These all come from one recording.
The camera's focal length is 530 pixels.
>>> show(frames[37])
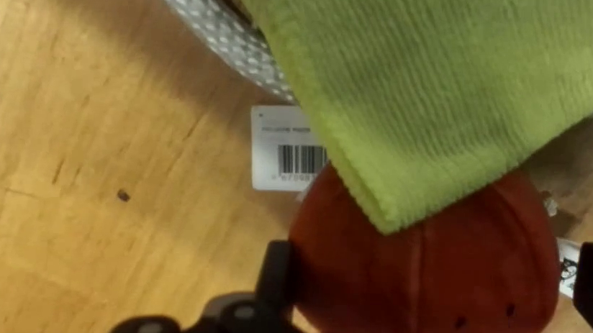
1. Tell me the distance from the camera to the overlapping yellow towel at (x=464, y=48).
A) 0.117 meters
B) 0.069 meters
A
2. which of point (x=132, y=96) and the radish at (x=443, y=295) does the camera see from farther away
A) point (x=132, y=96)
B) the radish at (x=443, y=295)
A
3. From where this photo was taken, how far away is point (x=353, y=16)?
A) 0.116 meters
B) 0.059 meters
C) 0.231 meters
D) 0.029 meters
A
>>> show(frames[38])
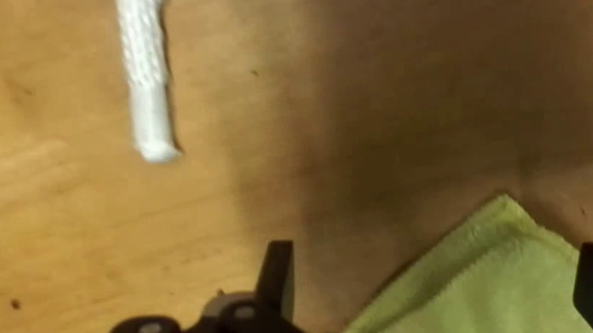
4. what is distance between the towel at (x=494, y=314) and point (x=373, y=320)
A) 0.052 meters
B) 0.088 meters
A
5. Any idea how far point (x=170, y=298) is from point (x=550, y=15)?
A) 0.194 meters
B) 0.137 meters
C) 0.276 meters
A
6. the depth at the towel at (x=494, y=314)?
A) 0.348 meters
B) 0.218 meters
B
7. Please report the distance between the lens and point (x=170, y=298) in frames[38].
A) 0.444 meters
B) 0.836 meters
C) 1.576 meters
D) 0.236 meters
D
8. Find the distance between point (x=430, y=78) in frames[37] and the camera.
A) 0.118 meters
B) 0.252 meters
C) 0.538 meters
A
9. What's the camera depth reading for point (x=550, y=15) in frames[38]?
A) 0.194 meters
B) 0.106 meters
A
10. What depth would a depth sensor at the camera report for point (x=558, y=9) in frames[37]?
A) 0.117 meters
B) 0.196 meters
A
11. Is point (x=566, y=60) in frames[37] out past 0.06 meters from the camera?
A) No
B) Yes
B
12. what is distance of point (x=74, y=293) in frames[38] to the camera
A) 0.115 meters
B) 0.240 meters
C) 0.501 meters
B
